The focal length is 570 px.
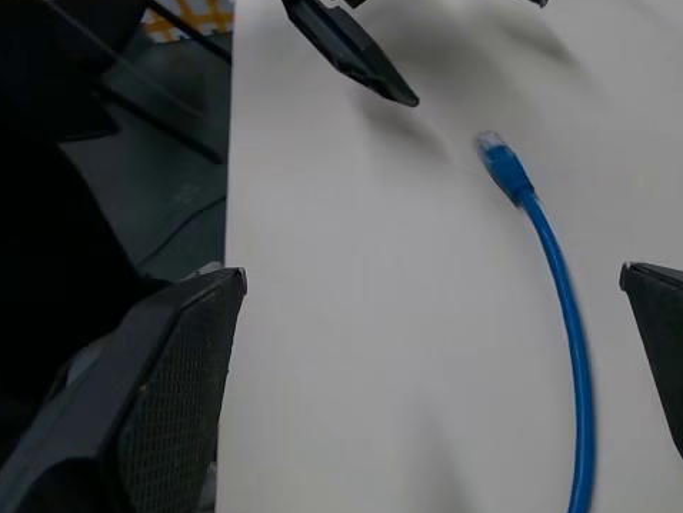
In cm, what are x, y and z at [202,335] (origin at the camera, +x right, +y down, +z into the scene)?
(-2.0, 1.1, 8.2)

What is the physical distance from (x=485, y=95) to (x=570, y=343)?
0.13 m

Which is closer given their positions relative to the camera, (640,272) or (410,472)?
(640,272)

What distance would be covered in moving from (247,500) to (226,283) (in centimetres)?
12.4

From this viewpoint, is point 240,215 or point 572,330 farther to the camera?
point 240,215

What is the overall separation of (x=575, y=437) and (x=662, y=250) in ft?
0.23

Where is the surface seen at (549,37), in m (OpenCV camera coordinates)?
(0.101, -0.107, 0.264)

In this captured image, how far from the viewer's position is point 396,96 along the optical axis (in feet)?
0.76

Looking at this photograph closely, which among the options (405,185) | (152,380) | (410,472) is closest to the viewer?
(152,380)

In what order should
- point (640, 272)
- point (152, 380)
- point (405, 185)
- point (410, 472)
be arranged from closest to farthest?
point (152, 380) → point (640, 272) → point (410, 472) → point (405, 185)

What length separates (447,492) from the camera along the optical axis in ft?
0.56

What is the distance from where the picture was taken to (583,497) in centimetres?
15.3

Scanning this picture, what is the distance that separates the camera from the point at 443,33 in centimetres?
29.1

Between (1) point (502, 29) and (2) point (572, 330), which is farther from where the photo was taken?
(1) point (502, 29)

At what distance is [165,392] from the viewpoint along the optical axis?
69 millimetres

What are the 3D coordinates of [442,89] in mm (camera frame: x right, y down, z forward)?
(49, -81, 268)

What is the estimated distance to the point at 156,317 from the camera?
7.7 centimetres

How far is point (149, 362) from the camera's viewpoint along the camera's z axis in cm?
6.8

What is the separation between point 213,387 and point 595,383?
13.1 centimetres

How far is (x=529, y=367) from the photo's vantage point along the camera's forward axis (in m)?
0.18

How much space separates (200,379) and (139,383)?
1.5cm

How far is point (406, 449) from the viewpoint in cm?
18.1

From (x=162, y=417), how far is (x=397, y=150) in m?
0.20
